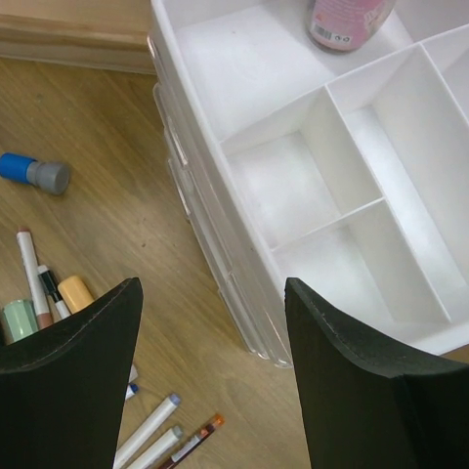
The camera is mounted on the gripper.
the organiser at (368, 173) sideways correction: Right by 2.9 in
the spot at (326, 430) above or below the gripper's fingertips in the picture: Below
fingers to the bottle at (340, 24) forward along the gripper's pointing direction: 6.0 in
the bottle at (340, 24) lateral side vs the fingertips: Right
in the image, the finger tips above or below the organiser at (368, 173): Below
